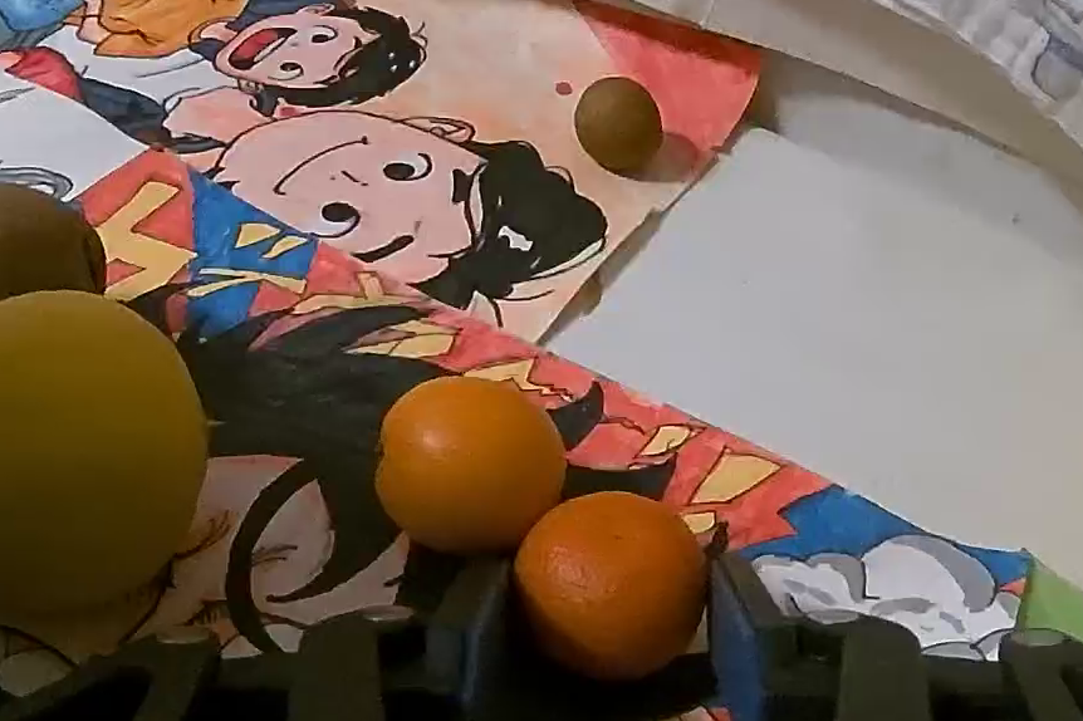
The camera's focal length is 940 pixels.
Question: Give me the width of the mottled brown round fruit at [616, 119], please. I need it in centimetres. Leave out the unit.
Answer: 3

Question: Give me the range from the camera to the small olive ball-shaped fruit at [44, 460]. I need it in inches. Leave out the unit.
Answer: 5

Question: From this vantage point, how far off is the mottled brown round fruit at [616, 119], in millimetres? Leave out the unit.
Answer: 284

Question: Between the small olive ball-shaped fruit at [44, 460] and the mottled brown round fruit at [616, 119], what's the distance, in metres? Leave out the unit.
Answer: 0.20

